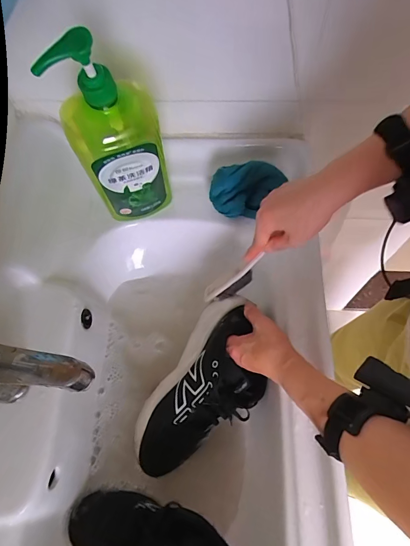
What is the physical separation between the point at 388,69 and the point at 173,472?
2.116 ft

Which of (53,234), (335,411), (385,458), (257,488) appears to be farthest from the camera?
(53,234)

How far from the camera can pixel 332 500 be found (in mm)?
388

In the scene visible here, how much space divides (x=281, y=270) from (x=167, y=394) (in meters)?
0.244

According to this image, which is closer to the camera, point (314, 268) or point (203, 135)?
point (314, 268)

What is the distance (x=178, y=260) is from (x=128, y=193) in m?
0.163

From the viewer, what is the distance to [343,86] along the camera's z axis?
1.728 feet

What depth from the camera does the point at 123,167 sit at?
1.440 ft

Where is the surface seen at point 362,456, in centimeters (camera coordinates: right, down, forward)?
(13.3, 15.5, 29.7)

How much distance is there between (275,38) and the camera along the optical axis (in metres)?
0.500

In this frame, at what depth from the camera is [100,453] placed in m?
0.506

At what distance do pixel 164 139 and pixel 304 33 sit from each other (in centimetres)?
26.2

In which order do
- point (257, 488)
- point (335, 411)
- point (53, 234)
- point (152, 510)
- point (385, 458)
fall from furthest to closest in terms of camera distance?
point (53, 234) > point (257, 488) > point (152, 510) > point (335, 411) > point (385, 458)

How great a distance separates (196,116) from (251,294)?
0.306 metres

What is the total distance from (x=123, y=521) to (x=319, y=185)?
1.489ft

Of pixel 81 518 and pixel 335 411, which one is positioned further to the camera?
pixel 81 518

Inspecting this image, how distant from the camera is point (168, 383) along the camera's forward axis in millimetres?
513

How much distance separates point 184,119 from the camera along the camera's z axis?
582 millimetres

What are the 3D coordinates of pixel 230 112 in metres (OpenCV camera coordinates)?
(0.042, -0.260, 0.569)

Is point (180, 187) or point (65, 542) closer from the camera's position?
point (65, 542)

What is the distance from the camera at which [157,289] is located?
24.62 inches

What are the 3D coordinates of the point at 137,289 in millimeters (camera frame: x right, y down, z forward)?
(-121, 30, 626)

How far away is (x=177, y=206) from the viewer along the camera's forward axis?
59.9 centimetres
